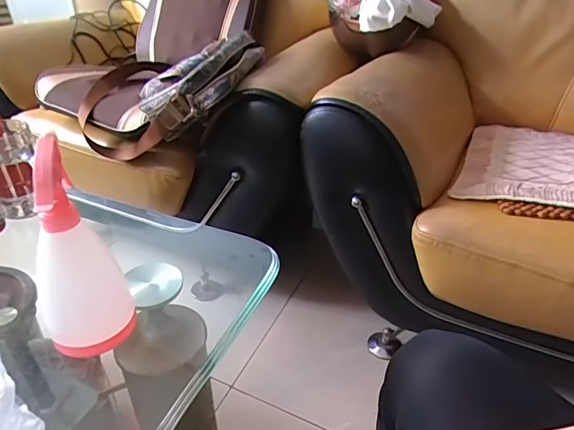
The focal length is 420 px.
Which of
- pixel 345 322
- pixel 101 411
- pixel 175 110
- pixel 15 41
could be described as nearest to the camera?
pixel 101 411

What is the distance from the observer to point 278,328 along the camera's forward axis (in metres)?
1.028

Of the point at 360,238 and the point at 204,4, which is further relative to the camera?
the point at 204,4

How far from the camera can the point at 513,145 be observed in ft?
2.890

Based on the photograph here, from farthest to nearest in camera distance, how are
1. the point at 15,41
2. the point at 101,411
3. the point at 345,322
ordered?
1. the point at 15,41
2. the point at 345,322
3. the point at 101,411

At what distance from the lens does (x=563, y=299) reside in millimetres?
638

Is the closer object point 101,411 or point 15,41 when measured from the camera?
point 101,411

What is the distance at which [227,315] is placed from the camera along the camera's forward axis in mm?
1122

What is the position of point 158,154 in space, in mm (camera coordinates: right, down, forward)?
(-287, -135, 932)

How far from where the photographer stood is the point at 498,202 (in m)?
0.707

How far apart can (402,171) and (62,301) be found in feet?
1.810

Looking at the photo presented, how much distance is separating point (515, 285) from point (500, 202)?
14.1 cm

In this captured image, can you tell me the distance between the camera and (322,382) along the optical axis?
0.922 m

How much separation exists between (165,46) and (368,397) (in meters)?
1.101

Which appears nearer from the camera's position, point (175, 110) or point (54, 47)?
point (175, 110)

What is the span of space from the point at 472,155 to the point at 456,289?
28.6 cm

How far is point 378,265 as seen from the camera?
0.852m

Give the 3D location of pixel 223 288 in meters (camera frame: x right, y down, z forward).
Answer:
(-0.181, 0.210, 1.190)

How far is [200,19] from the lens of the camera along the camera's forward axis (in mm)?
1179

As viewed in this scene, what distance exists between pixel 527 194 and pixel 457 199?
0.109 metres

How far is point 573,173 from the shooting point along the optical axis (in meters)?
0.740

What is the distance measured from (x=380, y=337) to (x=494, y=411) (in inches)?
26.33

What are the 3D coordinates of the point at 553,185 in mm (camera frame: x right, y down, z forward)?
(450, -49, 706)
